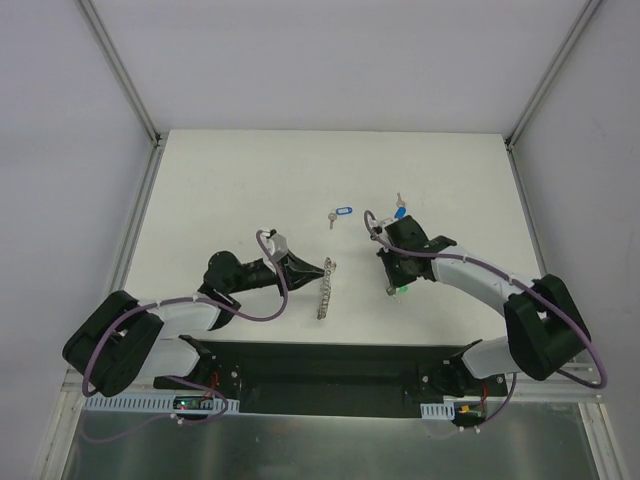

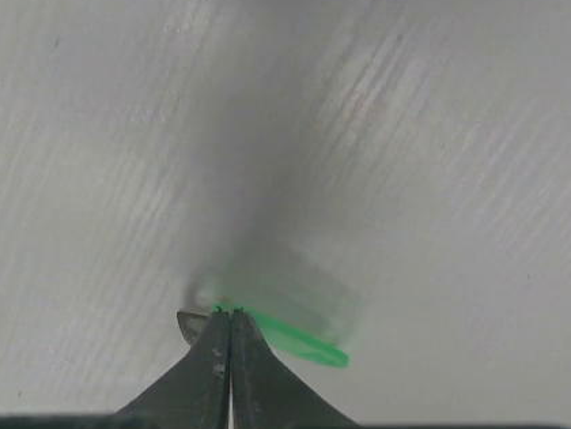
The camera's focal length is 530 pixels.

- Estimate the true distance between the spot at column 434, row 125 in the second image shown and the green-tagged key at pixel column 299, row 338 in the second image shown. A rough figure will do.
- ~0.08 metres.
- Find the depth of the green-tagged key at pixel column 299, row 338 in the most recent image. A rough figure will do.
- ~0.17 metres.
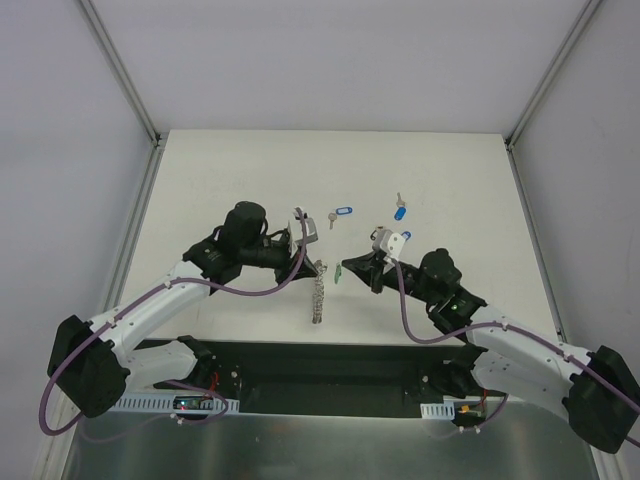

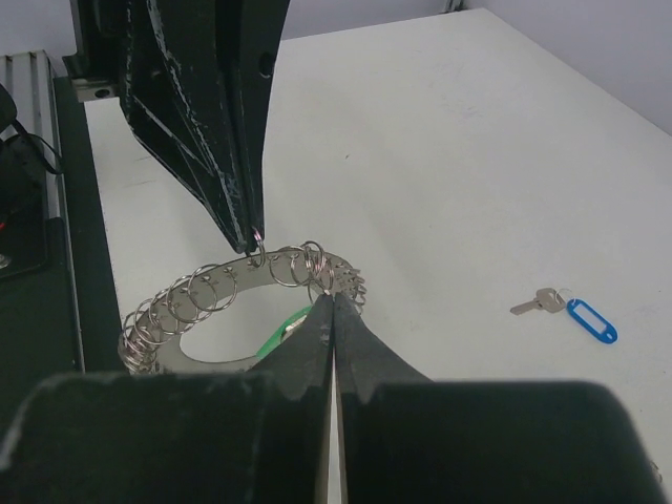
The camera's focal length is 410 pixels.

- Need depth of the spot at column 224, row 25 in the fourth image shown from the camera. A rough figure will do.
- ~0.15 metres.
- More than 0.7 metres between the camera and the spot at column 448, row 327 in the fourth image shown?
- No.
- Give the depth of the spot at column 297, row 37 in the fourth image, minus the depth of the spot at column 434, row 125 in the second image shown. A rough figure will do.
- 0.57 metres.
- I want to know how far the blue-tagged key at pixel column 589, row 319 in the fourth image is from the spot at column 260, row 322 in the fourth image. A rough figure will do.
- ~0.30 metres.
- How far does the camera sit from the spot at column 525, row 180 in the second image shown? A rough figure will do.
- ~0.16 metres.
